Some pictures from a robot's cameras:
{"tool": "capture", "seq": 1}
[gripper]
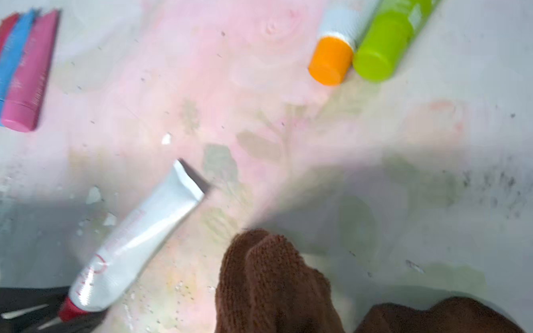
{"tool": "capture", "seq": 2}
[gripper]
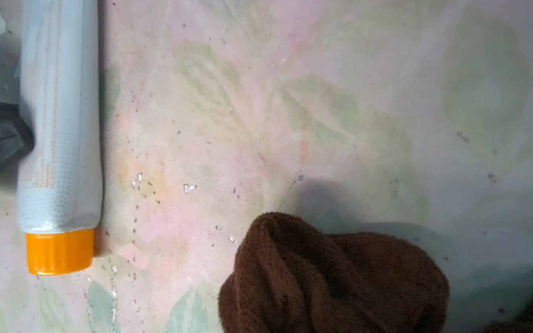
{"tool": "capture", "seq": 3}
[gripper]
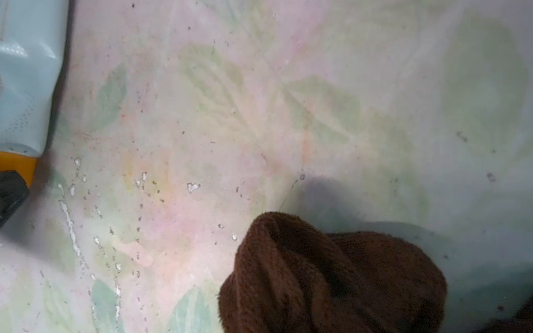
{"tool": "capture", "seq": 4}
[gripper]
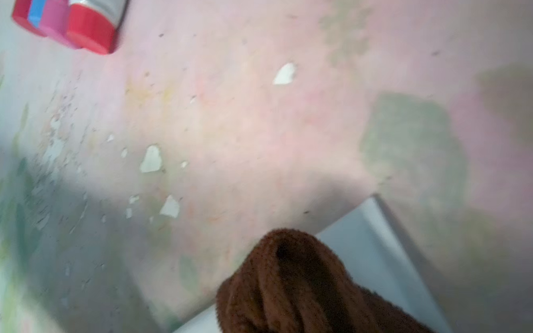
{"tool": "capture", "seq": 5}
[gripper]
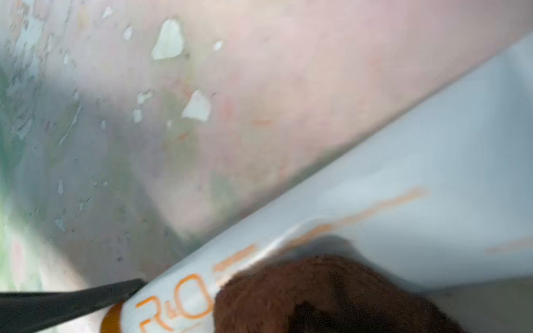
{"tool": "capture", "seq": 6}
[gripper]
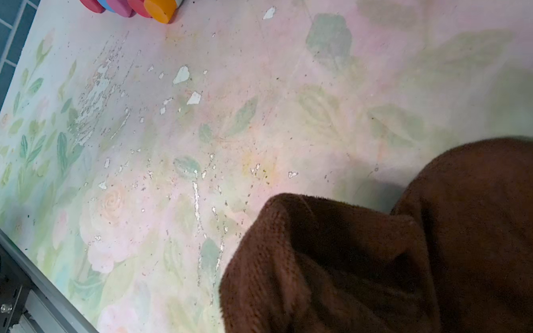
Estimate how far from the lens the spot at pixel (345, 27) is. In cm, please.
about 20.3cm

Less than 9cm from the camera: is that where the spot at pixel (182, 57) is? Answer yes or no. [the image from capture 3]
no

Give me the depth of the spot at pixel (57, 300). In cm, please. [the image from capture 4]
about 21.1cm

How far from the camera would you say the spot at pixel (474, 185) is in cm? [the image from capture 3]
about 10.2cm

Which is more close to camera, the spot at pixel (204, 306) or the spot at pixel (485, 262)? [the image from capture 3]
the spot at pixel (485, 262)

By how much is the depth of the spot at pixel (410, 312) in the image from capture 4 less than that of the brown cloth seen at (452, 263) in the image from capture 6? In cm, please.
3.3cm

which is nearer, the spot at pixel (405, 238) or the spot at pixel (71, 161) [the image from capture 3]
the spot at pixel (405, 238)

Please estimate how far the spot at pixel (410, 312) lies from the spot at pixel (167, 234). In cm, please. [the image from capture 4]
about 12.8cm

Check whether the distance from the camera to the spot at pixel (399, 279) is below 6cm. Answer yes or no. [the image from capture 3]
no

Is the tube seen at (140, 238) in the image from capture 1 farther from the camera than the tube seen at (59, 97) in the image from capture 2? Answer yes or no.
yes

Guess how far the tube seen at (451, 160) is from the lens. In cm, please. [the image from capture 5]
about 6.9cm

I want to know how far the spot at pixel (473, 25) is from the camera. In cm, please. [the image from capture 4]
about 10.0cm

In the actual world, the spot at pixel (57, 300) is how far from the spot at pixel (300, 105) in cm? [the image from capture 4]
about 25.0cm

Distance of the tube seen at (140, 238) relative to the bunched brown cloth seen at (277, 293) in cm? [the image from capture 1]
about 18.3cm

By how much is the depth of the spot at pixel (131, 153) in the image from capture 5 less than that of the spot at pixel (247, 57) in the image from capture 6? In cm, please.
9.4cm

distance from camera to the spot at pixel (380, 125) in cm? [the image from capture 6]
about 17.2cm

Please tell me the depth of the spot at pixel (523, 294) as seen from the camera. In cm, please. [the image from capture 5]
about 7.0cm

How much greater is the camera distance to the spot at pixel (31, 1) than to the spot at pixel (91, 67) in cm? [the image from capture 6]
about 19.0cm

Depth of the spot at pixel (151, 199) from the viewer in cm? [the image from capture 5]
about 13.8cm

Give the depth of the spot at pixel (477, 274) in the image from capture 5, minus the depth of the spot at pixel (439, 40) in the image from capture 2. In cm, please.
-3.7cm

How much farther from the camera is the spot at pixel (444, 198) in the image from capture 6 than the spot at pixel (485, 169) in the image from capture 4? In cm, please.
4.1cm

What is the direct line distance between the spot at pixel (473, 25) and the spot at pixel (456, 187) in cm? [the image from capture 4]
about 5.2cm

